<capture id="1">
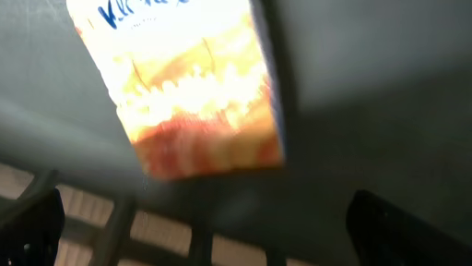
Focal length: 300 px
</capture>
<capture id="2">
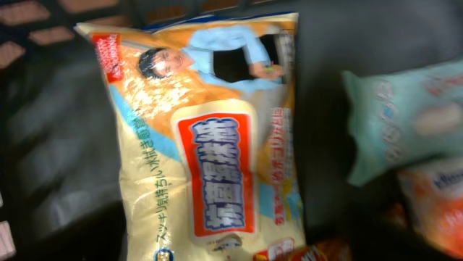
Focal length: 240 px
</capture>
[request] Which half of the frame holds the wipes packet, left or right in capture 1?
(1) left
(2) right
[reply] (1)
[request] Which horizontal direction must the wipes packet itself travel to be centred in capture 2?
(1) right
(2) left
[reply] (2)
